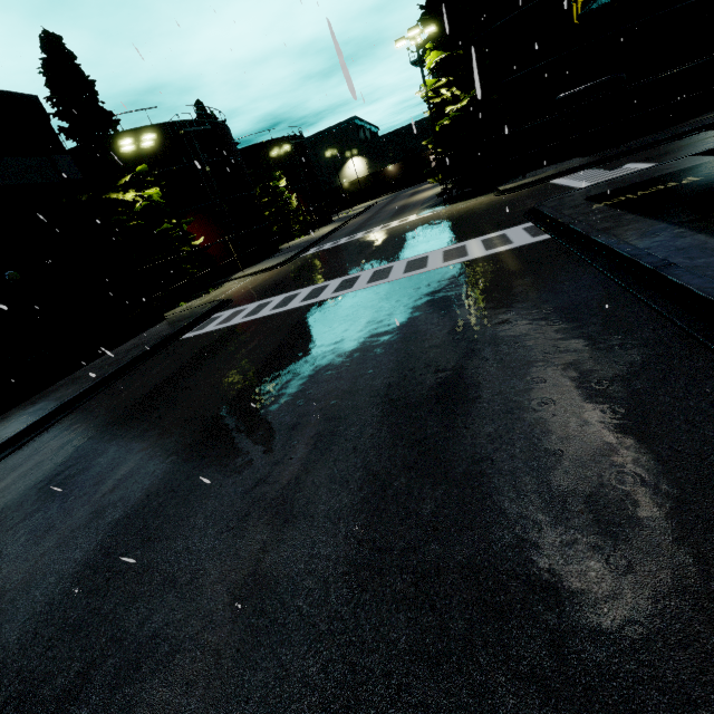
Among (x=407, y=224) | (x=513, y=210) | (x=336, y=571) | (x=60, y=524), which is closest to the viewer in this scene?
(x=336, y=571)

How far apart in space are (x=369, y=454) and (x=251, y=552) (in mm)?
1767

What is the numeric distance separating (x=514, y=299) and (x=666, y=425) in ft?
14.3

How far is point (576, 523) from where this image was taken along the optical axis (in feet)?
10.0

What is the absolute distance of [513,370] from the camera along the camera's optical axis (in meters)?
5.30

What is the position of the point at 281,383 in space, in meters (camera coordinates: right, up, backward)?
(-1.62, -0.56, -7.69)

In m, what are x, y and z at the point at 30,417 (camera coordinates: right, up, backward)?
(-10.00, -1.86, -10.94)

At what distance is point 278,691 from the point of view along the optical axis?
8.80 feet

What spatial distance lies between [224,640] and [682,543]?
380cm

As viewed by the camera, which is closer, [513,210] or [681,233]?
[681,233]

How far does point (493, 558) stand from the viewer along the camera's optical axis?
3.02m

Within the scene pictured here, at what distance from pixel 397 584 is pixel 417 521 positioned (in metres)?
0.63

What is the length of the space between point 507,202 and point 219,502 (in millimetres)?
19646

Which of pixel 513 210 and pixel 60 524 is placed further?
pixel 513 210

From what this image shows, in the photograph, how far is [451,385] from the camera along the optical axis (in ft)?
18.0

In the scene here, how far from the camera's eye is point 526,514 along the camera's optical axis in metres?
3.27

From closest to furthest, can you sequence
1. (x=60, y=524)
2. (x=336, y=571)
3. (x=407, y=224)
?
(x=336, y=571) < (x=60, y=524) < (x=407, y=224)

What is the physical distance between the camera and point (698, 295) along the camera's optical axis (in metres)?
5.00

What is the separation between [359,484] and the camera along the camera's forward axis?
429cm

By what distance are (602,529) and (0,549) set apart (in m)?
8.22

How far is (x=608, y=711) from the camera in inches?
81.0

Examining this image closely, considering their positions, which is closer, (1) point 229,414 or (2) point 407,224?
(1) point 229,414

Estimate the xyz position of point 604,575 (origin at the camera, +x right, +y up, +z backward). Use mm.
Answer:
(1837, -1622, -2654)
